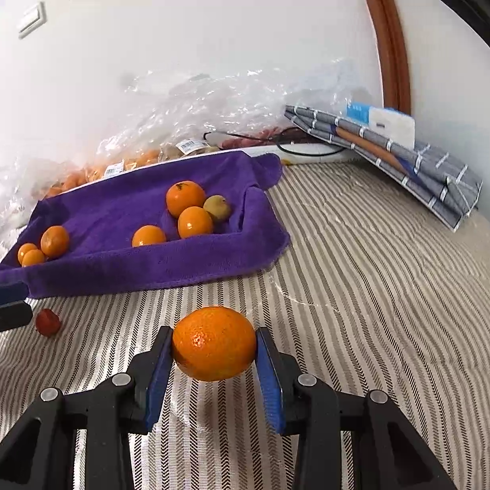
Input: Which half, bottom or top, does the purple towel at pixel (101, 214) occupy after the frame is given a three-quarter turn anticlockwise?
Output: top
Input: What sign is the purple towel at pixel (101, 214)'s horizontal offset from centre if rightward counts as positive, negative or positive?
Output: negative
